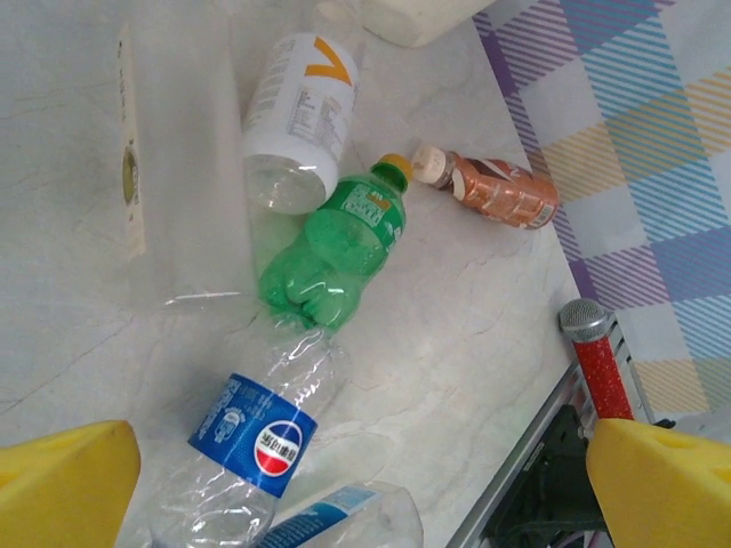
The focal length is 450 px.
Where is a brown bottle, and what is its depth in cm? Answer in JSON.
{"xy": [498, 188], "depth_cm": 42.3}
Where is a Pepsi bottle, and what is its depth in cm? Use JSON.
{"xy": [217, 501], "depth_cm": 20.7}
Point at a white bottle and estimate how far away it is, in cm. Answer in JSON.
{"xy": [300, 107], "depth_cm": 26.1}
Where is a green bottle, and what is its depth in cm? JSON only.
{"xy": [315, 280], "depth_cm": 26.4}
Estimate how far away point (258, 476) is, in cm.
21.3
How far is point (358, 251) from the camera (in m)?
0.281
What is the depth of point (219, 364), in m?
0.269
